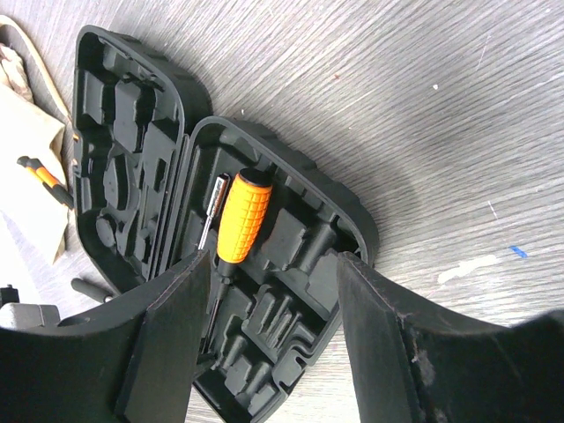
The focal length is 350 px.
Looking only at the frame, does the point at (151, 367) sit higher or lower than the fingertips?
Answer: Lower.
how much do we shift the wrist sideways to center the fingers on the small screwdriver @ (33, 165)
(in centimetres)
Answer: Left: 31.4 cm.
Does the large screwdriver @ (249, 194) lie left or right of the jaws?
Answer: Left.
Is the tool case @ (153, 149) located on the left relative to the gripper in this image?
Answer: Yes.
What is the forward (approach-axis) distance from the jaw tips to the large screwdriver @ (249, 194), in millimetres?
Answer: 62 mm.
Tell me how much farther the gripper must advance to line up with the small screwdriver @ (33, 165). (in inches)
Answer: 10.0 in.
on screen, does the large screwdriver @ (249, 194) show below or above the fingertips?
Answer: Above.
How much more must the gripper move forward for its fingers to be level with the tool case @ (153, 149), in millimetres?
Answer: 129 mm.
